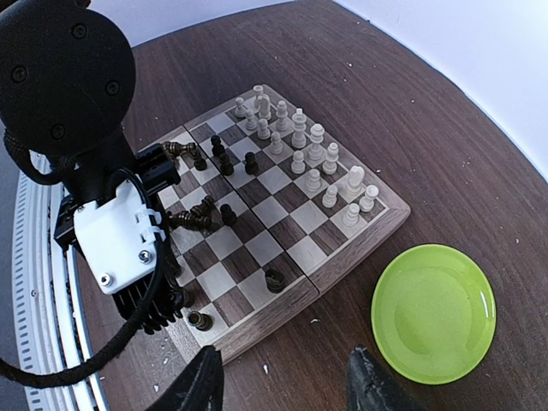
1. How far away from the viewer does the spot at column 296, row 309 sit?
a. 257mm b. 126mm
a
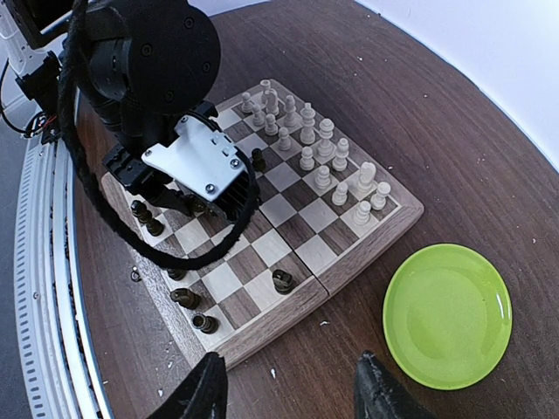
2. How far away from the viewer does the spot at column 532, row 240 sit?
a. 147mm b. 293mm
b
